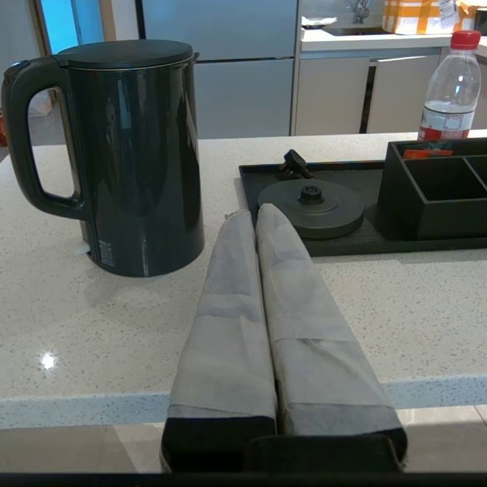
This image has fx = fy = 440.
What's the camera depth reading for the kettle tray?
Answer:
21.5 inches
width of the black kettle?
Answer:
7.0 inches
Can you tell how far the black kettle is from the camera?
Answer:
16.4 inches
